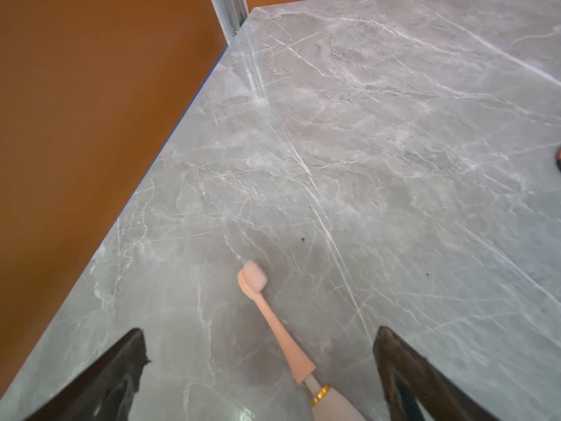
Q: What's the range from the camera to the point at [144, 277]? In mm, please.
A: 201 millimeters.
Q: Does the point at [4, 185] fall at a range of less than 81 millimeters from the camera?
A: No.
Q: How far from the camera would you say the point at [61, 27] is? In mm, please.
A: 204 millimeters.
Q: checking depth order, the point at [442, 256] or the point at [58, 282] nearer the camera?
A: The point at [442, 256].
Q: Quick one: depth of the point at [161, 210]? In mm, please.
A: 231 millimeters.
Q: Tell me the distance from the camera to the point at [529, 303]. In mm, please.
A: 143 millimeters.
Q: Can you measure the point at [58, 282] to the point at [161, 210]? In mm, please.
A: 134 millimeters.
